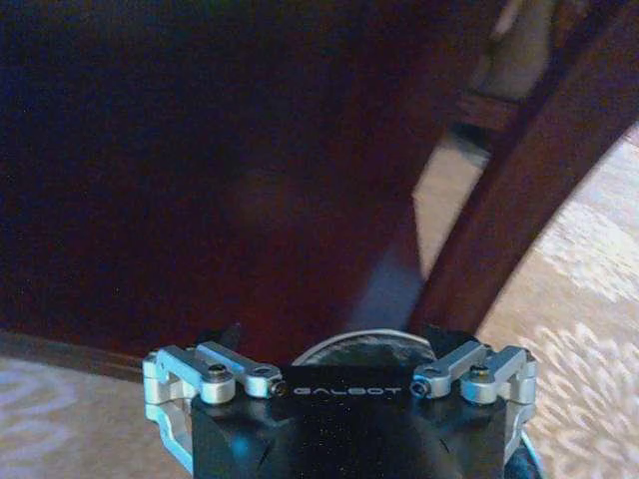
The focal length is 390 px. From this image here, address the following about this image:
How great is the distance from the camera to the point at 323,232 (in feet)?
2.332

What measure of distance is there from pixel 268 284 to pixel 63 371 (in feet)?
1.010

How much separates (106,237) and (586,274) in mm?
1014

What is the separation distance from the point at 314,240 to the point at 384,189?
186 mm

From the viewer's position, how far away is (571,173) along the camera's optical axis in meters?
0.311

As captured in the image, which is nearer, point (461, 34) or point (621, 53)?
point (621, 53)

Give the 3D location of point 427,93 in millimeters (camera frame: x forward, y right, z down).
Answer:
(651, 187, -249)

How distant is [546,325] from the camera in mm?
779

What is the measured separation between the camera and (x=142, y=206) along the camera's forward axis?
64.7 cm

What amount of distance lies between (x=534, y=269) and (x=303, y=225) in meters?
0.560

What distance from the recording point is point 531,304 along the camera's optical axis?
0.810 m

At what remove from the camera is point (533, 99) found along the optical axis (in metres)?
0.291

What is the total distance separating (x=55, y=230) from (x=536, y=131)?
649 millimetres

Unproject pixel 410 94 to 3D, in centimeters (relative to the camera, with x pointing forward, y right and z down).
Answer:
(65.3, 16.0, -24.8)

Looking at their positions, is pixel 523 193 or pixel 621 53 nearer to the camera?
pixel 621 53

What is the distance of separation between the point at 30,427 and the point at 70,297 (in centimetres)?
16.5

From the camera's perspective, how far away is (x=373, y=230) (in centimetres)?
74.0

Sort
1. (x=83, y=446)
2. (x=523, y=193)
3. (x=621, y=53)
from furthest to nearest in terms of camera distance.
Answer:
1. (x=83, y=446)
2. (x=523, y=193)
3. (x=621, y=53)

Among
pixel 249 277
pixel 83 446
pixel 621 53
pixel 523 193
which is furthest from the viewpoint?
pixel 249 277

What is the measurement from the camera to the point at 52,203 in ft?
1.999

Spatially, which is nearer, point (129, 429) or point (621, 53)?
point (621, 53)

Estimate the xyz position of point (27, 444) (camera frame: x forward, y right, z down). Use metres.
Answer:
(0.472, -0.352, 0.248)

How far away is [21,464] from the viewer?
45.8 centimetres
